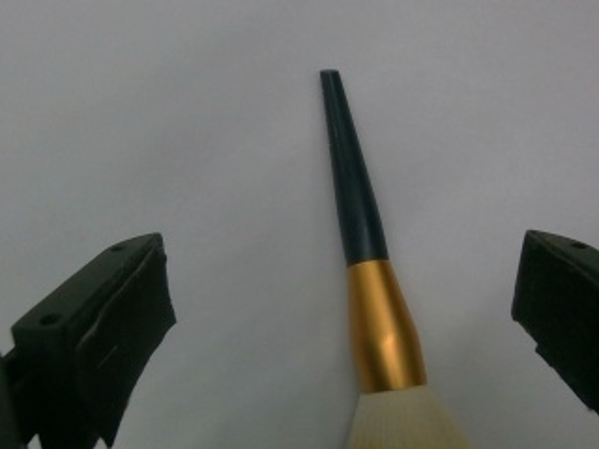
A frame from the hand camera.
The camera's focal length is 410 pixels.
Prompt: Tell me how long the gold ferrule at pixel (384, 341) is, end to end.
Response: roughly 4.7 cm

